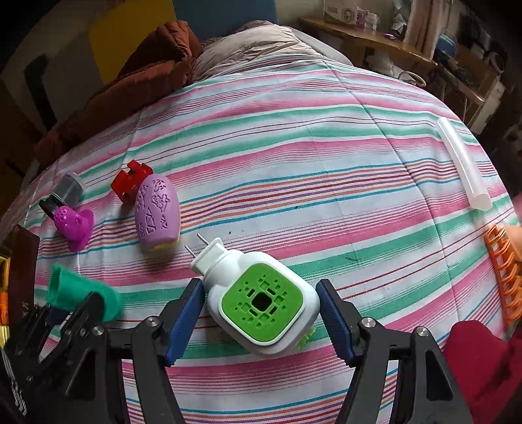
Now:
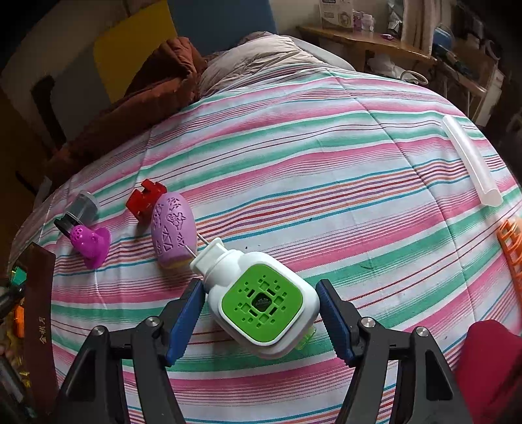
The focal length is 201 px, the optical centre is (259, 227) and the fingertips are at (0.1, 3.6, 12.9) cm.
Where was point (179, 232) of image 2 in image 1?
[163, 214]
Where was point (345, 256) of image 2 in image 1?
[330, 246]
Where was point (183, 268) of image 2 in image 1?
[165, 251]
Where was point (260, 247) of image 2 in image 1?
[244, 232]
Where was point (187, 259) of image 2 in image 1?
[170, 242]
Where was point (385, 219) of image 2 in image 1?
[372, 212]
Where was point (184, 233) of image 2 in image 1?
[167, 215]
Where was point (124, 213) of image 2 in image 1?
[109, 194]
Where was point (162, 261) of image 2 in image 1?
[145, 244]
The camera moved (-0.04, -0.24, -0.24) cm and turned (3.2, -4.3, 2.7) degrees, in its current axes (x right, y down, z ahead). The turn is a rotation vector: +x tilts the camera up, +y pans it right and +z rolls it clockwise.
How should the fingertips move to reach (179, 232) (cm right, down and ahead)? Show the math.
Match in image 1: (163, 214)
Lens distortion: small
With the camera's turn undone = (163, 214) rotated by (-3.2, 4.3, -2.7) degrees = (181, 230)
Shift in x = 181 − 179 = 2 px, too small to triangulate
Depth ≈ 15.5 cm
Right of the camera ≈ -6.6 cm
Down from the camera ≈ 0.4 cm
From the fingertips = (right, down, depth) − fingertips = (-6.6, 0.4, 15.5) − (0.1, 3.6, 12.9) = (-6.7, -3.2, 2.6) cm
Between the fingers? no
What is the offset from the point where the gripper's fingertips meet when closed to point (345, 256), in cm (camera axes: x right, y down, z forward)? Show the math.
Match in image 1: (330, 246)
Lens distortion: small
With the camera's turn undone = (330, 246) rotated by (-3.2, 4.3, -2.7) degrees = (349, 254)
Shift in x = 349 − 345 = 4 px, too small to triangulate
Depth ≈ 14.5 cm
Right of the camera ≈ 6.7 cm
Down from the camera ≈ 2.2 cm
From the fingertips = (right, down, depth) − fingertips = (6.7, 2.2, 14.5) − (0.1, 3.6, 12.9) = (6.6, -1.4, 1.6) cm
Between the fingers? no
